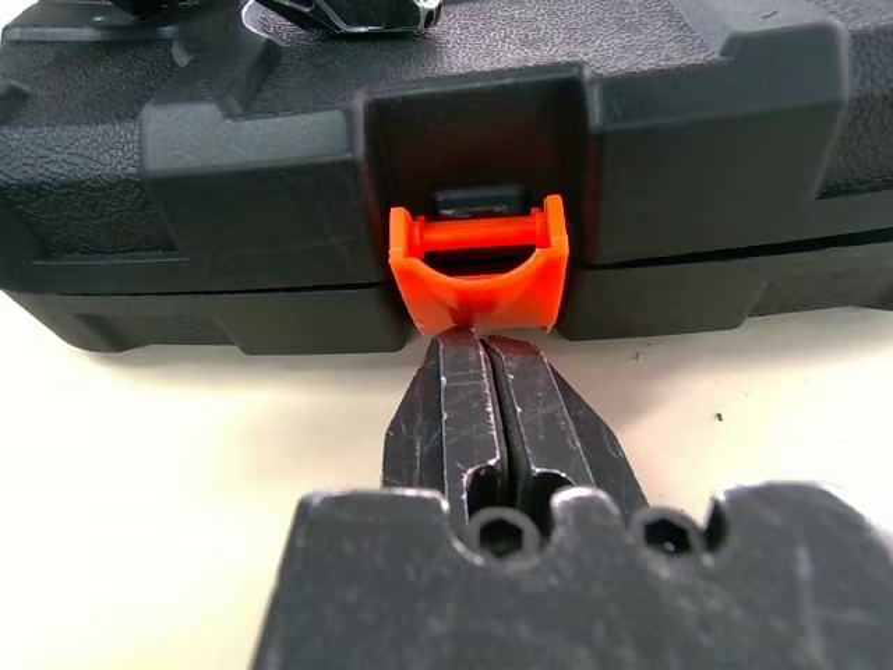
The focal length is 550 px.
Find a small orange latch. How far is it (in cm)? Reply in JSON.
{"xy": [522, 296], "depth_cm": 9.0}
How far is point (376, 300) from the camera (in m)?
0.107
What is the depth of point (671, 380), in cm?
11.4
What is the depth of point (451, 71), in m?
0.089
